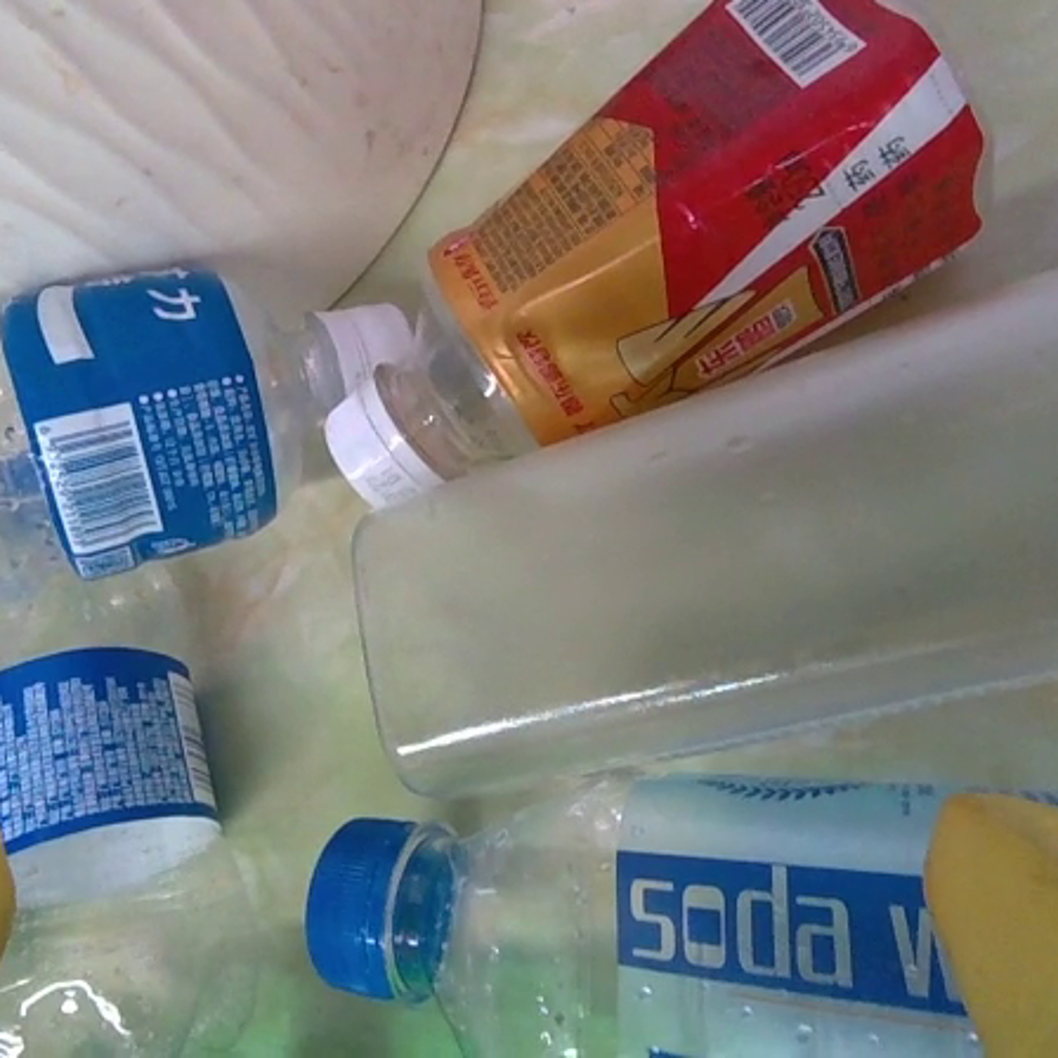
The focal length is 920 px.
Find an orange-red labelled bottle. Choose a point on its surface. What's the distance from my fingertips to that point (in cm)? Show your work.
Where the fingertips would meet: at (465, 852), depth ≈ 9.3 cm
Orange-red labelled bottle: at (702, 187), depth ≈ 15.5 cm
Forward = object depth − fingertip depth = 15.5 − 9.3 = 6.2 cm
Right of the fingertips ≈ 4.1 cm
Down from the fingertips ≈ -8.8 cm
Straight-line distance = √(forward² + right² + down²) = √(6.2² + 4.1² + (-8.8)²) = 11.5 cm
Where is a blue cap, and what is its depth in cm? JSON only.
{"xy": [369, 908], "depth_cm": 16.6}
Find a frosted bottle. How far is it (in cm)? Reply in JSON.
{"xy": [773, 563], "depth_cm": 13.9}
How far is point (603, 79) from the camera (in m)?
0.240
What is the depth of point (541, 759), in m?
0.153
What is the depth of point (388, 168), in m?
0.241
